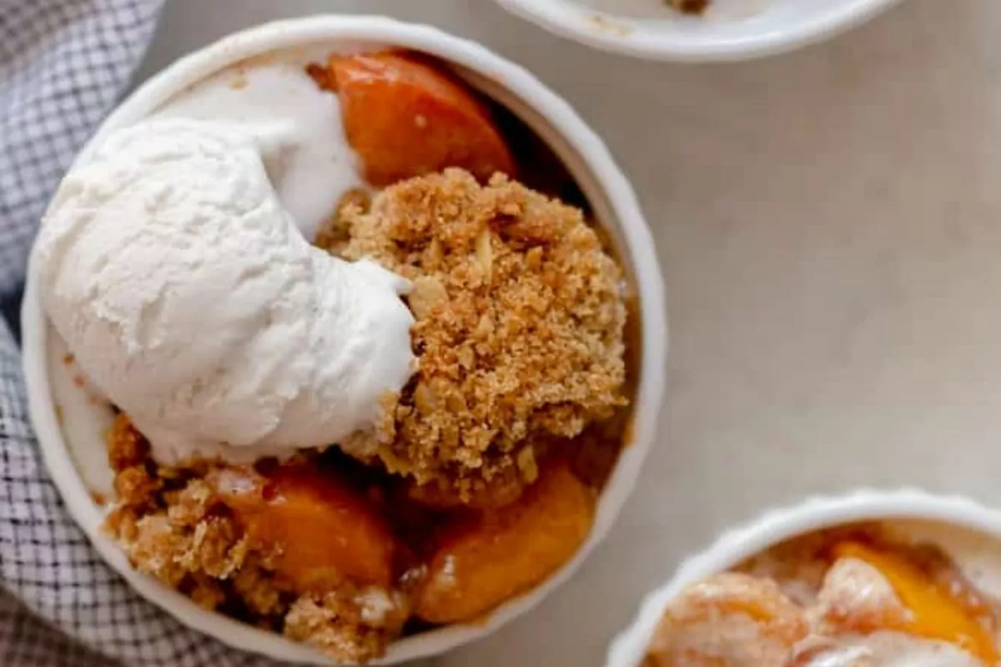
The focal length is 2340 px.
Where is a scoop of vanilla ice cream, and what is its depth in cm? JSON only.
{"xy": [214, 299], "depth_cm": 33.0}
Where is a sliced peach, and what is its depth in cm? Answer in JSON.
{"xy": [414, 119], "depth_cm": 35.2}
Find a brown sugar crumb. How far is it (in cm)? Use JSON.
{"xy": [494, 325], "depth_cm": 33.9}
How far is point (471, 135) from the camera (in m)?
0.356
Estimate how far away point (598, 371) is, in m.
0.345
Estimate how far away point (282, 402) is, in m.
0.334
